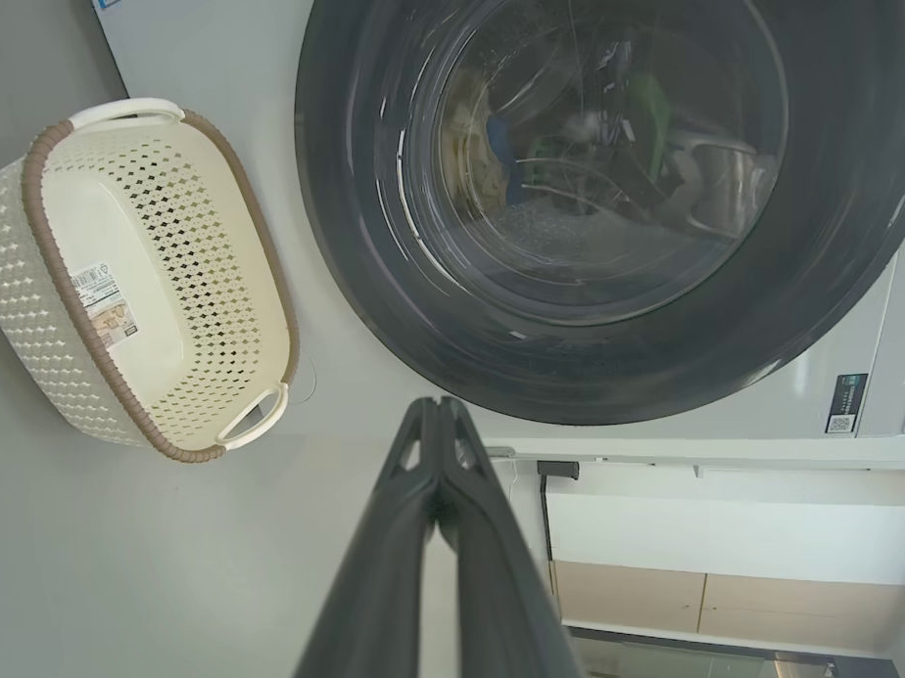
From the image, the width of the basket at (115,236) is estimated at 24.8 cm.
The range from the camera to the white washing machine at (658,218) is 42.5 cm.
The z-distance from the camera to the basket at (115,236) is 49.3 cm.
